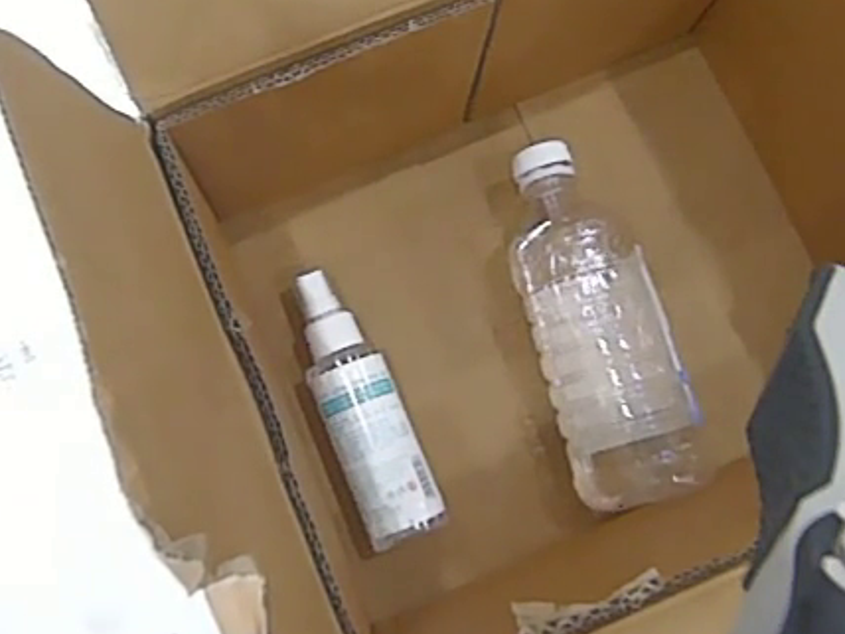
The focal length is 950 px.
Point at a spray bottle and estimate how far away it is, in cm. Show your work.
Position in the image: (360, 413)
Edge pixels: (309, 271), (412, 537)
Size in pixels = √((412 − 309)² + (537 − 271)²) = 285 px
Actual size ≈ 13.9 cm
Depth = focal length × actual size ÷ size in pixels = 950 × 13.9 ÷ 285 = 46.3 cm
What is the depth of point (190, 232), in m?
0.361
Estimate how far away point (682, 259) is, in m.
0.508
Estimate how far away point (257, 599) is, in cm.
23.0
